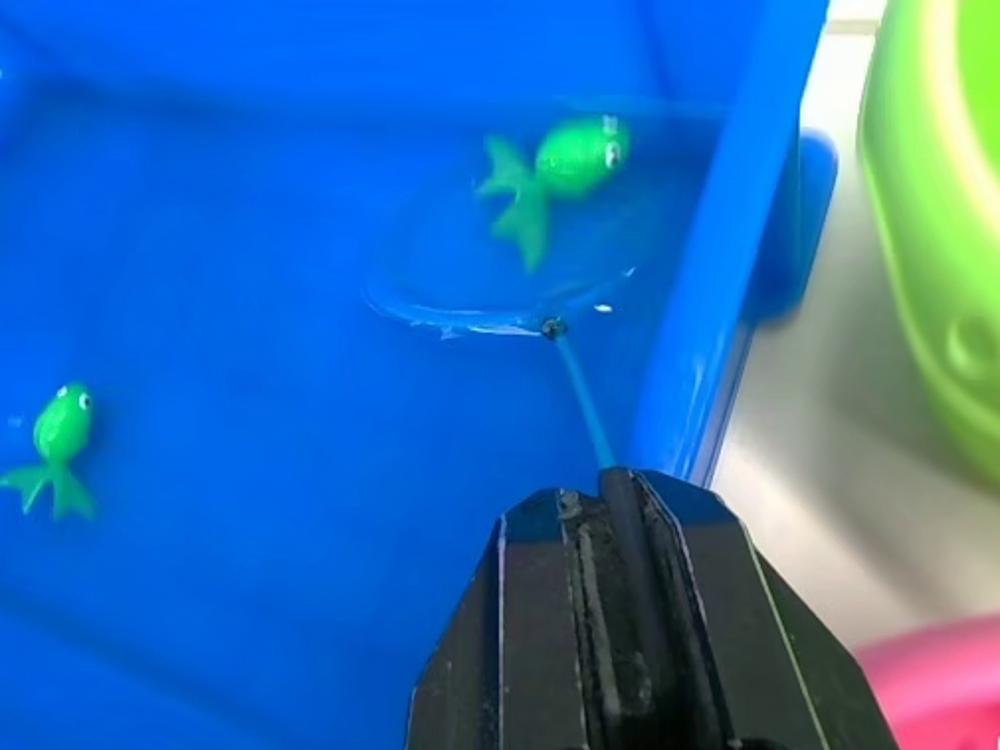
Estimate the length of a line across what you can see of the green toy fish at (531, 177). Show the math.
Physical span ≈ 3.4 cm
Edges: (491, 227), (580, 119)
Apparent span = √((580 − 491)² + (227 − 119)²) = 140 px
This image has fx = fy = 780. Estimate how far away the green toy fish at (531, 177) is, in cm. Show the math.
Distance from the camera = focal length × physical span / apparent span = 780 × 3.4 / 140 = 18.9 cm
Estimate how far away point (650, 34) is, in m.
0.162
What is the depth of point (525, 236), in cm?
19.2
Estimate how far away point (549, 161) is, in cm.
18.8
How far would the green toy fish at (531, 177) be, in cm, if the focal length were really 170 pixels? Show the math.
Distance from the camera = focal length × physical span / apparent span = 170 × 3.4 / 140 = 4.1 cm
